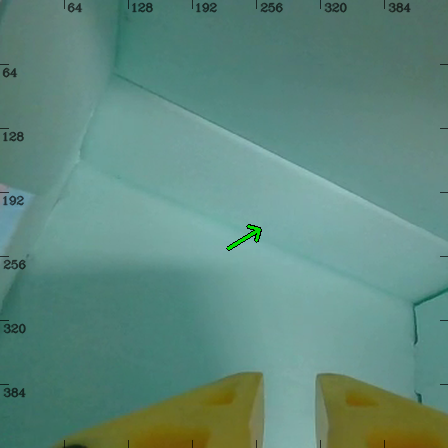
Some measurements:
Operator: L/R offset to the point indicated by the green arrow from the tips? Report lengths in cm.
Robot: left by 1.0
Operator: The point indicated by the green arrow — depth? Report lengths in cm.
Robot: 16.3
